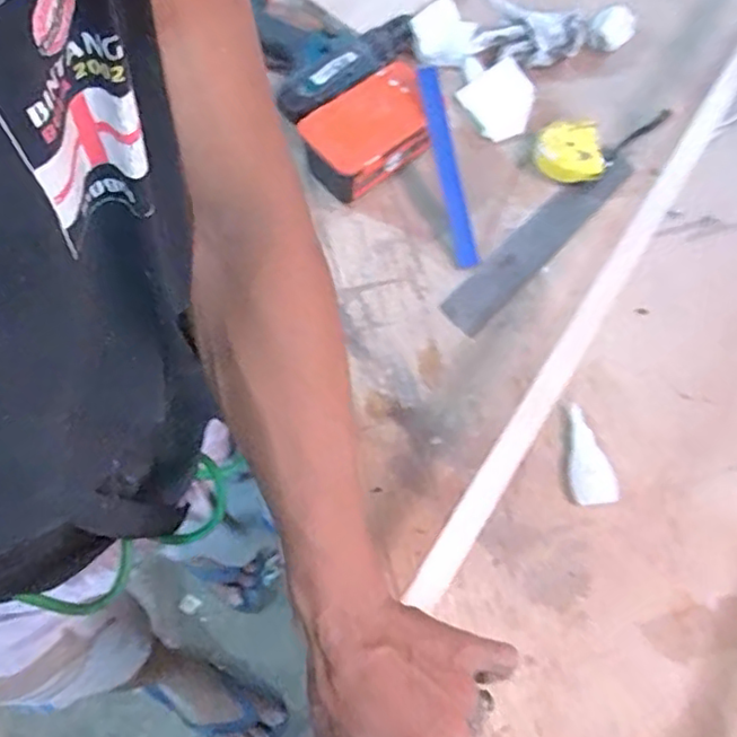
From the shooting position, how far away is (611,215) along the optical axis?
0.712 m

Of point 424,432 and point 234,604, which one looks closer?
point 424,432

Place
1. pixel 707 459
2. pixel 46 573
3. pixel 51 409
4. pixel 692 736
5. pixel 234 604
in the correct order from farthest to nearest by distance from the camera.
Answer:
pixel 234 604 > pixel 707 459 > pixel 692 736 > pixel 46 573 > pixel 51 409

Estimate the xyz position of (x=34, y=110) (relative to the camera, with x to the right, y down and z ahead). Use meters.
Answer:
(-0.113, -0.087, 0.224)

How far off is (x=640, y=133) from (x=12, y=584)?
719mm

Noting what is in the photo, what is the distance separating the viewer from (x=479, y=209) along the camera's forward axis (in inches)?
27.65

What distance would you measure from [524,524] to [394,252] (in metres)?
0.286

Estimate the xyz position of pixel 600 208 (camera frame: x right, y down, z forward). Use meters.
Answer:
(0.244, -0.169, 0.712)

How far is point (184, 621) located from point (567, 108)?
1061 millimetres

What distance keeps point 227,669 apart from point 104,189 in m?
1.132

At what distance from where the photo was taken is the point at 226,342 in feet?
1.210

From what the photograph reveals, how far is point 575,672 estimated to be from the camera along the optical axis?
0.545m

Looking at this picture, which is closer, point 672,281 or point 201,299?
point 201,299

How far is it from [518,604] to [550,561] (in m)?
0.044

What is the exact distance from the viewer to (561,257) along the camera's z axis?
27.15 inches

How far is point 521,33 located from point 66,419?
662 mm

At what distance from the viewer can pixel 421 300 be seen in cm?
66.4

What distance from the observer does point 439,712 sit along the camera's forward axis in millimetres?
403

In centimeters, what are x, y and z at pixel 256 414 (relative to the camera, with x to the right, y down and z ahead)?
(-6.1, 2.4, 37.5)

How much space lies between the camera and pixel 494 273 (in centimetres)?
68.5

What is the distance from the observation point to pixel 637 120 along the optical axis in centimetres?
73.7

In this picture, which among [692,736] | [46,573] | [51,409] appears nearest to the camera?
[51,409]

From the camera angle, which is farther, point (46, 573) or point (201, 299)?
point (46, 573)
